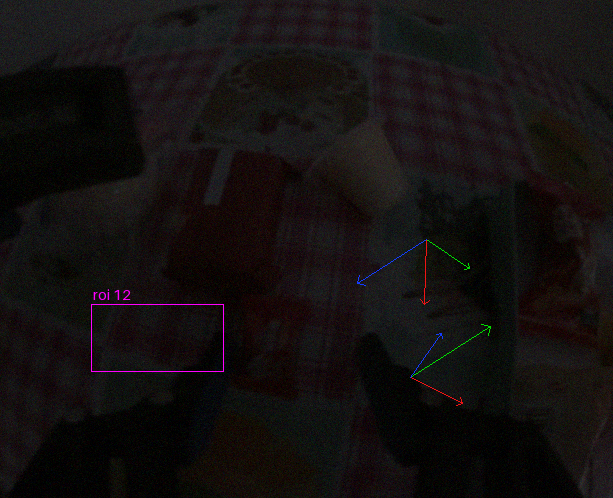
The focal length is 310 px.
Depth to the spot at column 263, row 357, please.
11.4cm.
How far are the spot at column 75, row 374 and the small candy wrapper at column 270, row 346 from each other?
11.0cm.
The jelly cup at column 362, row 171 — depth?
13.1cm.
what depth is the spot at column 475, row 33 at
21.9cm.
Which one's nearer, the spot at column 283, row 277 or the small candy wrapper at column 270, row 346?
The small candy wrapper at column 270, row 346.
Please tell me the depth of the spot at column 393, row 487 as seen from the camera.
9.8cm.
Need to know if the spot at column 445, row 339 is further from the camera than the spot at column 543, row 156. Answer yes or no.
No.
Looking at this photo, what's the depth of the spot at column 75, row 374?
11.6cm.
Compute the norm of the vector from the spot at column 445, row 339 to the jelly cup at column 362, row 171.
8.5cm.
